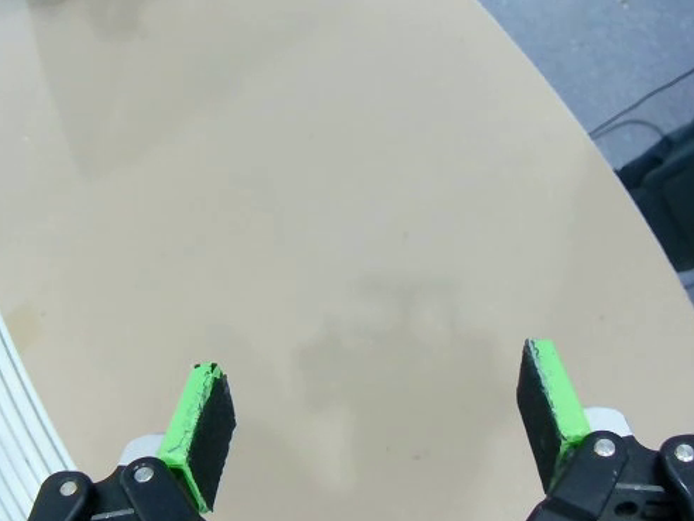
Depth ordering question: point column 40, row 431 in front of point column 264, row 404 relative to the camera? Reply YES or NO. NO
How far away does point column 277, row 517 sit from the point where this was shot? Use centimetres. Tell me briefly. From the lens, point column 277, row 517 is about 31.7 centimetres away.
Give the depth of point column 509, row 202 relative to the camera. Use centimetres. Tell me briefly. From the viewpoint of this photo, point column 509, row 202 is 34.0 centimetres away.
